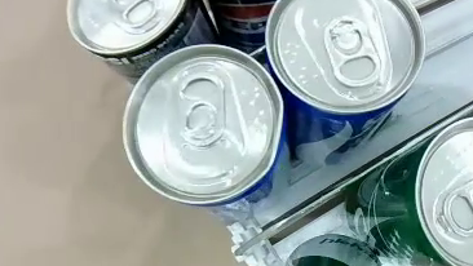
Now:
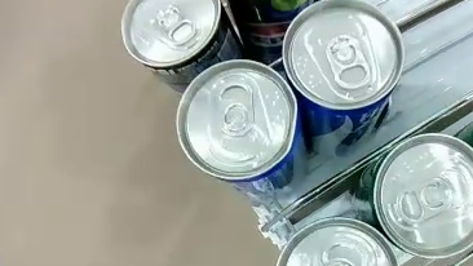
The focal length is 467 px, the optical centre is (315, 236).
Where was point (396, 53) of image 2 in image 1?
[413, 42]
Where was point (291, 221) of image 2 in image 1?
[270, 241]
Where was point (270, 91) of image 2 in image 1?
[248, 85]
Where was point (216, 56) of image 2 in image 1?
[181, 41]
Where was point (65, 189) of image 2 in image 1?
[15, 197]
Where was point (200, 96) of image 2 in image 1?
[157, 91]
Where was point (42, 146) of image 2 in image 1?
out of view
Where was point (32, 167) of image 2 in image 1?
out of view
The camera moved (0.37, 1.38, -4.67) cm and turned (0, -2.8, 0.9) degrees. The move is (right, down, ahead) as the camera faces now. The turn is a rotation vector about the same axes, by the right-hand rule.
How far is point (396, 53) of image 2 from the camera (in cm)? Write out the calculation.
Match in image 1: (413, 42)
Lens distortion: too large to triangulate
Depth by eye ~ 18.9 cm
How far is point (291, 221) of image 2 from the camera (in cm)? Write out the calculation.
Match in image 1: (270, 241)
Lens distortion: small
Without the rotation = (270, 241) rotated by (0, 2.8, -0.9) degrees = (293, 242)
Parallax in y = 242 - 221 = 21 px
Pixels from centre = 242 - 236 = 6 px
Depth = (focal length * move down - pixels from centre * move ahead) / parallax = (467 * 1.38 - 6 * (-4.67)) / 21 = (644.46 - (-28.02)) / 21 = 672.48 / 21 = 32.0 cm
